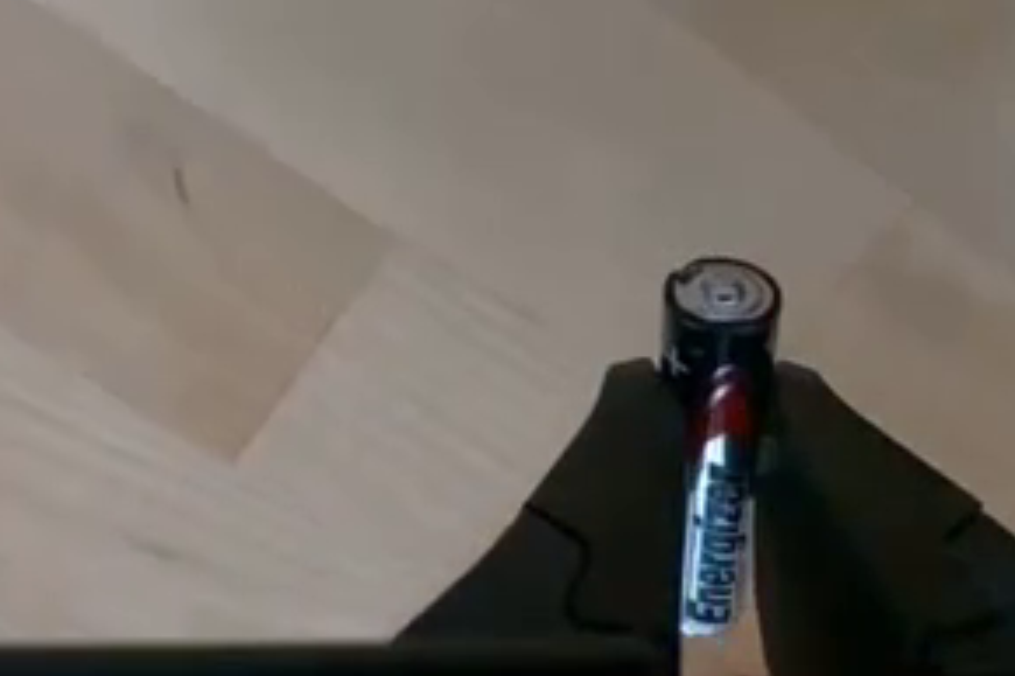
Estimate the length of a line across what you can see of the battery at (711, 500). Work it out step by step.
True span ≈ 3.2 cm
Endpoints: (705, 636), (722, 258)
Apparent span = √((722 - 705)² + (636 - 258)²) = 378 px
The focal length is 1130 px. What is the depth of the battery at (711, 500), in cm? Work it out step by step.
Distance from the camera = focal length × true span / apparent span = 1130 × 3.2 / 378 = 9.6 cm
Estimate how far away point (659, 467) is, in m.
0.08
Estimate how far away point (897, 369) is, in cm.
16.1
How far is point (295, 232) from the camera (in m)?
0.15
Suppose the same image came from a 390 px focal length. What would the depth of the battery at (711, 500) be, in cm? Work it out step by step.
Distance from the camera = focal length × true span / apparent span = 390 × 3.2 / 378 = 3.3 cm
